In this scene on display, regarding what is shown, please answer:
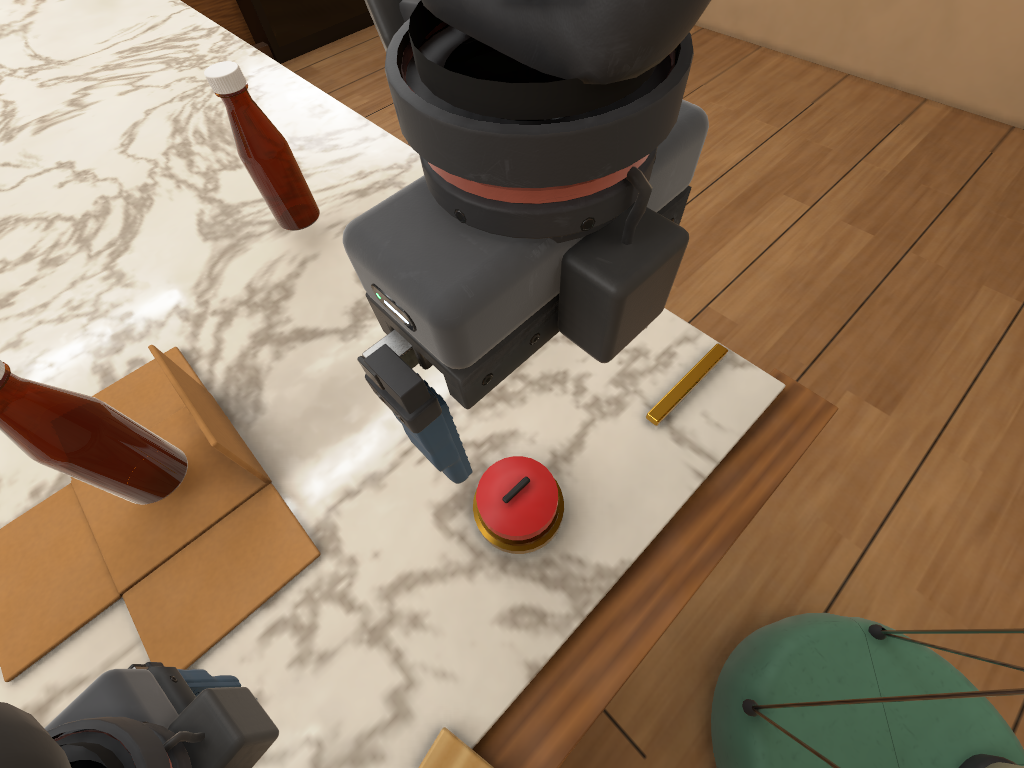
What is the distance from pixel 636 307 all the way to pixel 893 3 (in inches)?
129.04

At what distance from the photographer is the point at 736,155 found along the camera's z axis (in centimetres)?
216.5

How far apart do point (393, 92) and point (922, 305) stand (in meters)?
2.152

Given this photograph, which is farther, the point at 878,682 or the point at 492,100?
the point at 878,682

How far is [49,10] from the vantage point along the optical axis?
3.686 feet

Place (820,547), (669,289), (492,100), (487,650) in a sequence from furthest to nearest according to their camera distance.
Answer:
(820,547), (487,650), (669,289), (492,100)

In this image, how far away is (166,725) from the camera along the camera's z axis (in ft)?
0.674

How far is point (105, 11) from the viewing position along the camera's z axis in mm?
1101

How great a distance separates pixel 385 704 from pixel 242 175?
74.2cm

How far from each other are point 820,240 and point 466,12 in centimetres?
219.5

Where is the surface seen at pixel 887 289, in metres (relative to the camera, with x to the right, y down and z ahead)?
(1.372, -0.345, 1.691)

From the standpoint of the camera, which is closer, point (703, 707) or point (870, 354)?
point (703, 707)

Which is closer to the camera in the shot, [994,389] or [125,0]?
[125,0]

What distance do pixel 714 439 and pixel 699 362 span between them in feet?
0.271

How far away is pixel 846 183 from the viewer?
2017 millimetres

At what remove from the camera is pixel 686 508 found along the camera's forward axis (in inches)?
16.37

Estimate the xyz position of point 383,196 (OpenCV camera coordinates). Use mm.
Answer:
(-185, -269, 665)

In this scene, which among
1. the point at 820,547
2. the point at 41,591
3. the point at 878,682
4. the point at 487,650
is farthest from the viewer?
the point at 820,547

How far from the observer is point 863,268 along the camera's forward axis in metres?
1.751

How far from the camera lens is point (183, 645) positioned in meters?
0.365

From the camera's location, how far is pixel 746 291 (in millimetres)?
1721

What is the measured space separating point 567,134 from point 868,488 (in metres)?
1.616

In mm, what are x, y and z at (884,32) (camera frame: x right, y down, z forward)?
(1847, -1742, 2294)
